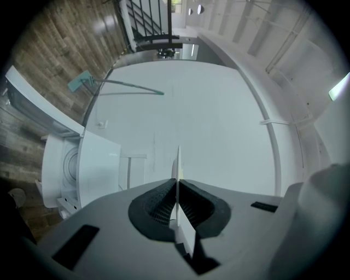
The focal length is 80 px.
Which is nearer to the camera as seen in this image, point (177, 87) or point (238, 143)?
point (238, 143)

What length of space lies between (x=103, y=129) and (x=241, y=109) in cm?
135.4

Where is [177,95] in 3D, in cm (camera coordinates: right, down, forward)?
(2.0, -38.3, 69.1)

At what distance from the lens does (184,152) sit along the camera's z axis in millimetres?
585

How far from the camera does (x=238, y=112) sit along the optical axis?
2.209 feet

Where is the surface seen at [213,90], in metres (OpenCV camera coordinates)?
(0.390, -0.490, 0.725)

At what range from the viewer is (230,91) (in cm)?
73.2

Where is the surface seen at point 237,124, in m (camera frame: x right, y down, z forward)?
(0.569, -0.129, 0.642)

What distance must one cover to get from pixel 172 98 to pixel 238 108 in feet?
2.207

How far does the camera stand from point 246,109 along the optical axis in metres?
0.685

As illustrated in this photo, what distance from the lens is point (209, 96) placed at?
2.305 feet

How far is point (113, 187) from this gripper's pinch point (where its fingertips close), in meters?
0.467

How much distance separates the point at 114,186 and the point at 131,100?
2.299 feet

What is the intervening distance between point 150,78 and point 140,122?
0.546 m

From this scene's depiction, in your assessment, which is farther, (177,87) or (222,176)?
(177,87)

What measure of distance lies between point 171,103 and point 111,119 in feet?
1.839

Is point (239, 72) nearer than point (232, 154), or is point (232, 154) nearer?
point (232, 154)

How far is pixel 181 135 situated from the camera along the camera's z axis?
61.4 cm

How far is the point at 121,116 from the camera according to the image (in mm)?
634

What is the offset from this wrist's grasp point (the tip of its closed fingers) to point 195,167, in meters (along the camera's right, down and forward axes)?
(0.135, 0.157, 0.458)

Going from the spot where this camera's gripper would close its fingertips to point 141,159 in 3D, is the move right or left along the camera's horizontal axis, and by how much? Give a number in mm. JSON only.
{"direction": "left", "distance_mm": 239}

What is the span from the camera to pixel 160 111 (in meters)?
0.643

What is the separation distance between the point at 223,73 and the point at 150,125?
1125mm

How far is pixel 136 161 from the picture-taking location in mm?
527

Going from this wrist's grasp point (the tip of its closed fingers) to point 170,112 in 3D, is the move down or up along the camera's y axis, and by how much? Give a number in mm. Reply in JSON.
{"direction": "up", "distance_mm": 260}
